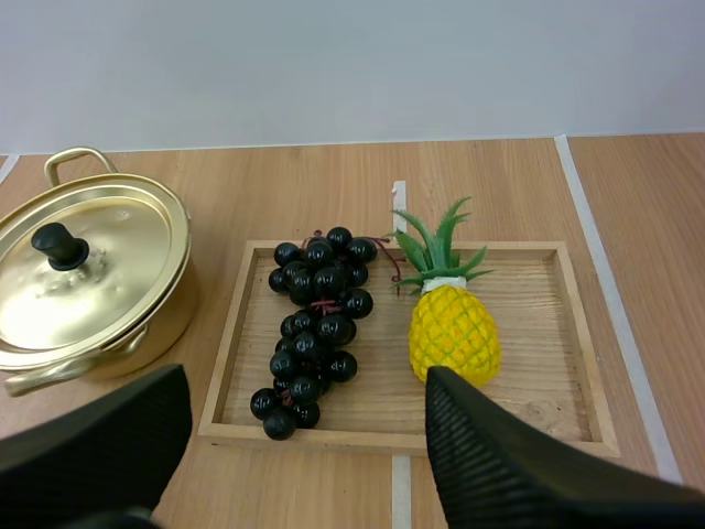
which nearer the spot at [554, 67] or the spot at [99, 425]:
the spot at [99, 425]
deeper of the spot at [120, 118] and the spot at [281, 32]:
the spot at [120, 118]
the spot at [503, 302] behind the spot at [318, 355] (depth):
5.4 cm
